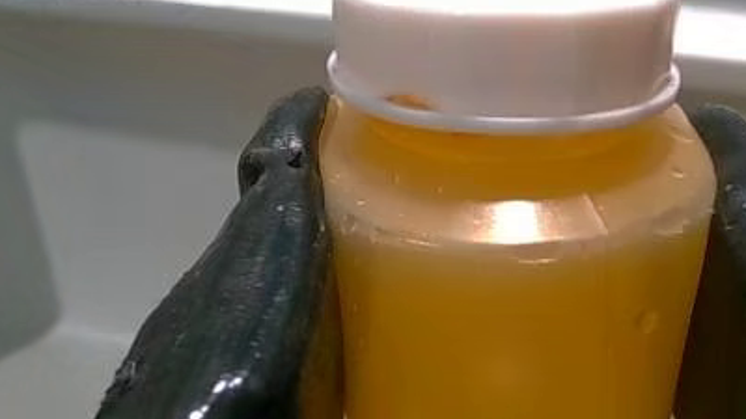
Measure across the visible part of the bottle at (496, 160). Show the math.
Real span ~ 3.7 cm
Edge pixels: (323, 160), (707, 160)
Span in the image = 707 - 323 = 384 px
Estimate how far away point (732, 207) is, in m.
0.069
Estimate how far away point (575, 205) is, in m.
0.064
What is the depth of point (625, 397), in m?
0.071
